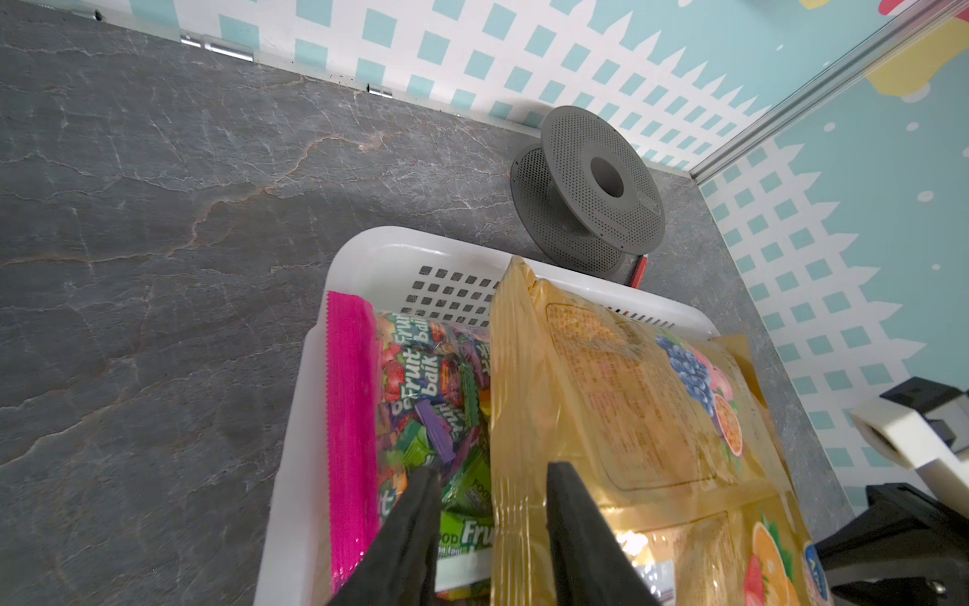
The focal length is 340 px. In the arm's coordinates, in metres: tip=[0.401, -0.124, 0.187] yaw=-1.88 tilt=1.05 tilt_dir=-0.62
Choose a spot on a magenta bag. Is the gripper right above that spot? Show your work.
Magenta bag: at (349, 400)
Spot straight below the gripper: (368, 490)
Gap right in the picture ≈ -0.035 m
Gap up in the picture ≈ 0.031 m
Picture right, in the arm's axes = (cos(yaw), sin(yaw)) = (cos(-1.88), sin(-1.88)) = (-0.304, -0.953)
Picture up, in the arm's axes = (-sin(yaw), cos(yaw)) = (0.953, -0.304)
Move = gap right × picture right + gap up × picture up = -0.035 × (-0.304, -0.953) + 0.031 × (0.953, -0.304) = (0.040, 0.024) m
Target = tip + move = (0.401, -0.124) + (0.040, 0.024) = (0.441, -0.100) m
Distance to move = √(0.040² + 0.024²) = 0.047 m
Lined up (within 0.02 m)? 0.047 ≥ 0.02, so no
